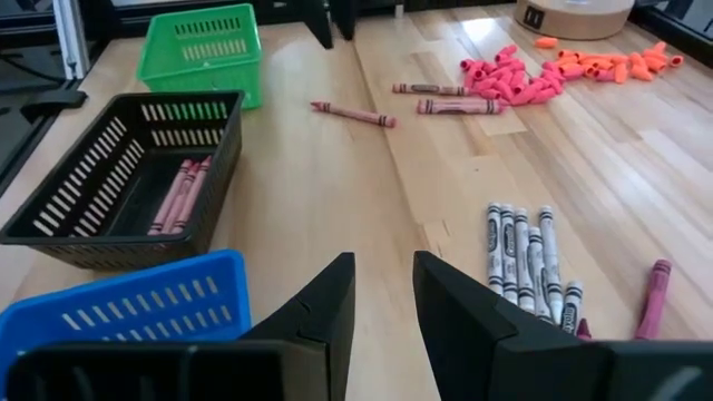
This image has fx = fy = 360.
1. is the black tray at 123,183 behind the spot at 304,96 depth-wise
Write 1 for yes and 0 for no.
0
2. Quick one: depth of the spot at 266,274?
Roughly 243 millimeters.
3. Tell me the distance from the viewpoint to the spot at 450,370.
Roughly 77 millimeters.
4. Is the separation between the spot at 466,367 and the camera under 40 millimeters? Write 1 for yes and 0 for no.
0
